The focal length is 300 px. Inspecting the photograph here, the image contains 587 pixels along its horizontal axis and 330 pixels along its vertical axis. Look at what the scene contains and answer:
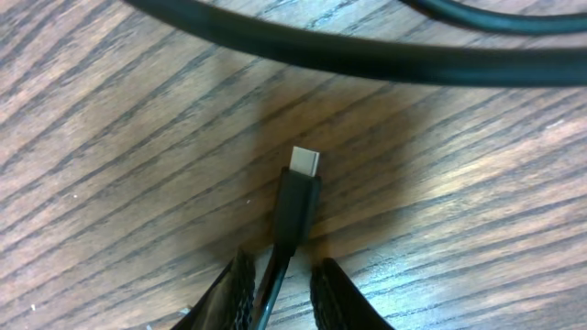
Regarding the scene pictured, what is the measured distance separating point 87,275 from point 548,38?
15.9 centimetres

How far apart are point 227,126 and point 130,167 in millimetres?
34

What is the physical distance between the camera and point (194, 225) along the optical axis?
9.6 centimetres

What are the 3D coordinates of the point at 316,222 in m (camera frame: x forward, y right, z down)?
(0.093, 0.008, 0.018)

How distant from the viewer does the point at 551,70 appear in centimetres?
7.8

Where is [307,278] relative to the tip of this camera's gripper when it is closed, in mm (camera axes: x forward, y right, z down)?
(3, 6, 3)

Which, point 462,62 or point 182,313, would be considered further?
point 182,313

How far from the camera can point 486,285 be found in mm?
95

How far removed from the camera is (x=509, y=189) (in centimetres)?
8.7

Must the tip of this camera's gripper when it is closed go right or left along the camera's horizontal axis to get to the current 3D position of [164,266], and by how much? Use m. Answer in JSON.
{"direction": "left", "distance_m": 0.043}

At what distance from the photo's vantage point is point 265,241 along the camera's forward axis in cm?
9.6

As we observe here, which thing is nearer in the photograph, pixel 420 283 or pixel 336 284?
pixel 336 284

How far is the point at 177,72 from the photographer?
0.085m

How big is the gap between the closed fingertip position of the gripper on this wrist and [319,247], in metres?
0.012

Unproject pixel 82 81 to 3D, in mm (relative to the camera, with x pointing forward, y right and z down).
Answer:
(88, -62, -25)

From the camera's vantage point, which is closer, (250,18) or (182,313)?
(250,18)

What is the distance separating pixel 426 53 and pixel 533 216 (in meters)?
0.059

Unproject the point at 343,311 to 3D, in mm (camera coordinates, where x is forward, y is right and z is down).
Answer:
(63, 11, 31)

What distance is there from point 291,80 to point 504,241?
3.20 inches

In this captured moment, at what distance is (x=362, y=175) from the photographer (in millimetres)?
89

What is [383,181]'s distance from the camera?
89 millimetres

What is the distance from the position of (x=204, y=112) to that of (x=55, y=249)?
73 mm

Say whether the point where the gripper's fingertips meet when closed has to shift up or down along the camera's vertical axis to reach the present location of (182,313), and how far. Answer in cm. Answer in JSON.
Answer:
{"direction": "down", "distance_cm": 1.9}

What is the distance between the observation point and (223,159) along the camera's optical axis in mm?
91
